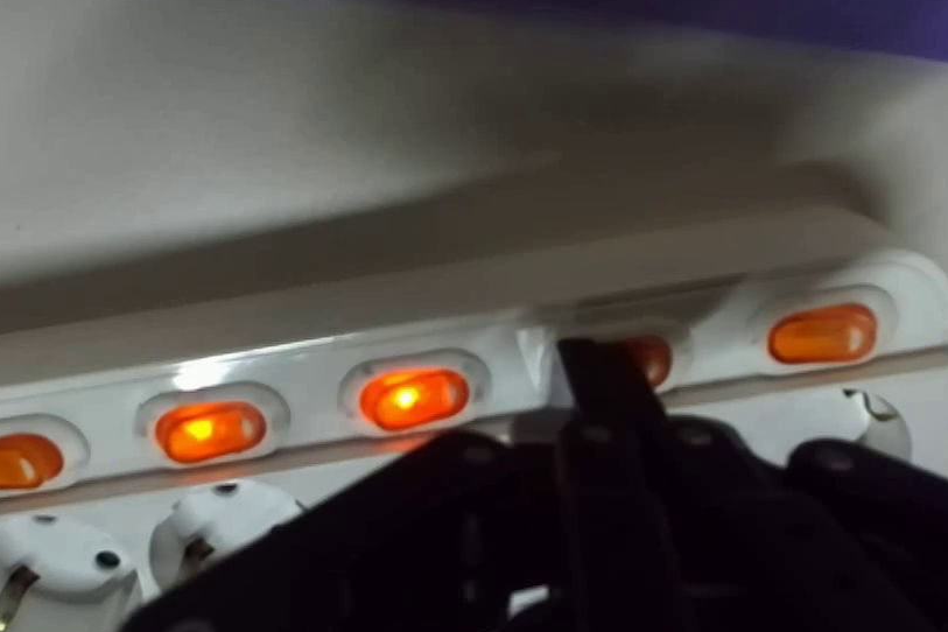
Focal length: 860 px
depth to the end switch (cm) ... 17.4
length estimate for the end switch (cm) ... 2.3
